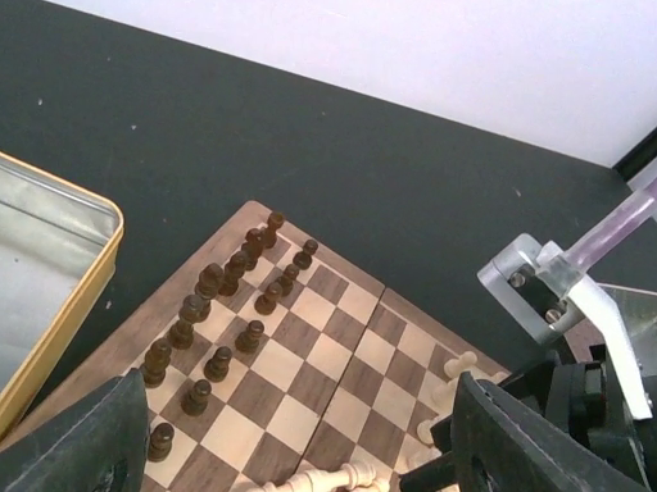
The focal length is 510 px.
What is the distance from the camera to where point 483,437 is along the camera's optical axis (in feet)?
0.271

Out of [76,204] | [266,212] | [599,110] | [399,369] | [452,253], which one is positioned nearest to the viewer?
[76,204]

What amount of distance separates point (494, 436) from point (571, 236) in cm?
69.6

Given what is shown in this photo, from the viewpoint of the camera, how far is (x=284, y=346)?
14.36 inches

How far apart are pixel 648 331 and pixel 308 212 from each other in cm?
44.7

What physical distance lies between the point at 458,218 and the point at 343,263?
8.92 inches

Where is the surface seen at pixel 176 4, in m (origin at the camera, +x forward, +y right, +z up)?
(0.613, -0.192, 0.305)

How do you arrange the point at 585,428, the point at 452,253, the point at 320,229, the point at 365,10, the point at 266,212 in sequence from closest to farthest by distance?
the point at 585,428
the point at 266,212
the point at 320,229
the point at 452,253
the point at 365,10

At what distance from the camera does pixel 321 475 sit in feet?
0.988

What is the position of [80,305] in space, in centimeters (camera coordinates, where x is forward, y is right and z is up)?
(31.0, -15.7, -3.8)

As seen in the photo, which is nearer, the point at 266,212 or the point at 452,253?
the point at 266,212

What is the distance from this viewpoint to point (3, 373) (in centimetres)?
29.4

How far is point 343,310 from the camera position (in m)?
0.410

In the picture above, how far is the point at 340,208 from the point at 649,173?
705mm

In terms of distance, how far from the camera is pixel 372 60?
2.360 feet

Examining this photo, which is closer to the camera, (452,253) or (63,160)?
(63,160)

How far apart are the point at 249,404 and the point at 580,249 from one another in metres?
0.222

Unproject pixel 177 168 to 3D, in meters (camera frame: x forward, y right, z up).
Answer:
(0.468, -0.143, 0.074)

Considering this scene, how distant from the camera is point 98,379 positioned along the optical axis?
0.295 m

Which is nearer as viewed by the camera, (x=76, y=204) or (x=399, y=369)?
(x=76, y=204)

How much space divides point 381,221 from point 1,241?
1.167 ft

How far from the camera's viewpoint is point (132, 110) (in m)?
0.494

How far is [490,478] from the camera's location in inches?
3.25
